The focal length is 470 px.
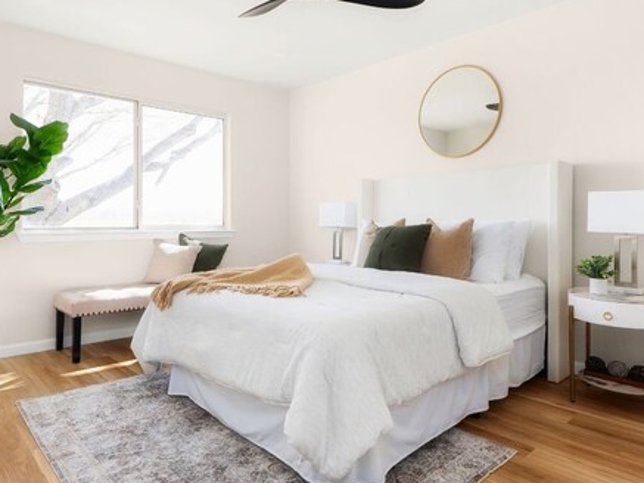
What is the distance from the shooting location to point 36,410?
2.62 meters

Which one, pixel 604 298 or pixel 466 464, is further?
pixel 604 298

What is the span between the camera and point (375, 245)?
3.39 m

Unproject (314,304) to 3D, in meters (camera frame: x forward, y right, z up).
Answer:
(2.25, -0.04, -0.29)

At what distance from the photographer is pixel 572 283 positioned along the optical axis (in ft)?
10.9

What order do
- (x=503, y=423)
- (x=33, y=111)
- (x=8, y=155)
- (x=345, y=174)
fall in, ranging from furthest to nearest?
(x=345, y=174), (x=33, y=111), (x=8, y=155), (x=503, y=423)

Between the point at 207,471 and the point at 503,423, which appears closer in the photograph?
the point at 207,471

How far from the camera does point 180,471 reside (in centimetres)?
202

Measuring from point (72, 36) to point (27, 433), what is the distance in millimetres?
3037

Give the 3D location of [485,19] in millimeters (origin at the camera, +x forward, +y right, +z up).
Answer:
(3493, 1228, 1671)

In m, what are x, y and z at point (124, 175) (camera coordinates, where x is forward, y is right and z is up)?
(4.28, -1.82, 0.61)

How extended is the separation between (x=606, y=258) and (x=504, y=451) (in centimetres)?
134

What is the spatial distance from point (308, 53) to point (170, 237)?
7.05ft

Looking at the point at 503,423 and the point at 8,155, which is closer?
the point at 503,423

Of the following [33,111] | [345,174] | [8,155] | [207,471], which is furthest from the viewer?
[345,174]

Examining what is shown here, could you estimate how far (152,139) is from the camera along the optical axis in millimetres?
4463

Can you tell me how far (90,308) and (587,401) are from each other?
336 cm

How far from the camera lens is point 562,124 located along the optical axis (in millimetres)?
3302

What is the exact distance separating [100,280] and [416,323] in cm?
304

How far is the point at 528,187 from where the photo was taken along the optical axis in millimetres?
3379

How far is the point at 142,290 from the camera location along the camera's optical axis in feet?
12.5

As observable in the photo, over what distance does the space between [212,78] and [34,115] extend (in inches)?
67.1

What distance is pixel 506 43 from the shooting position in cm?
354
